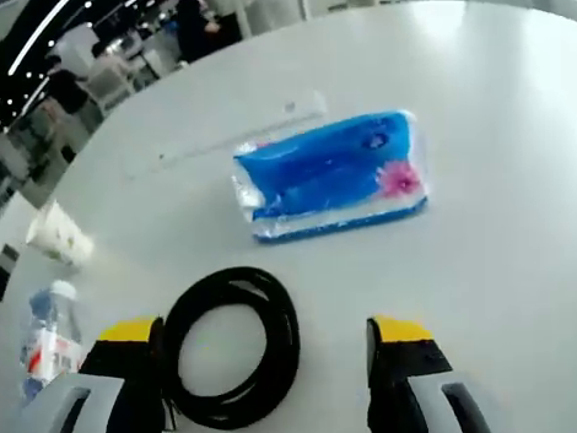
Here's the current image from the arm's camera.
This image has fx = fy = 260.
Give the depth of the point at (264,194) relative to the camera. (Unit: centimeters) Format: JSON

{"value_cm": 19.2}

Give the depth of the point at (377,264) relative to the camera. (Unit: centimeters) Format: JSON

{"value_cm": 15.4}

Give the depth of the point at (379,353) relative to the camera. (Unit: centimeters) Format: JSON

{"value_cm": 8.1}

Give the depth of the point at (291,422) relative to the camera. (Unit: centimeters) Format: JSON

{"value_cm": 11.0}

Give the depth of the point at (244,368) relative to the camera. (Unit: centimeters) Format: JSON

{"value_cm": 13.7}

